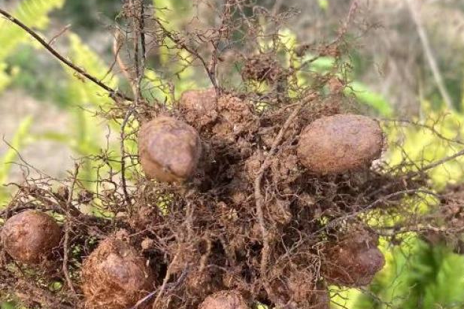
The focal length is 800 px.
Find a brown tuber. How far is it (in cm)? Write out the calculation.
Pixel: (339, 143)
Edges: (297, 152), (382, 134)
Size in pixels = sqrt((382 - 297)**2 + (152 - 134)**2) = 87 px
Actual size ~ 2.6 cm
Distance = focal length * actual size / size in pixels = 800 * 2.6 / 87 = 23.9 cm
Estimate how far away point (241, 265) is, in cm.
24.7
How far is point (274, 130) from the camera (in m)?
0.254
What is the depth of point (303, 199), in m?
0.248
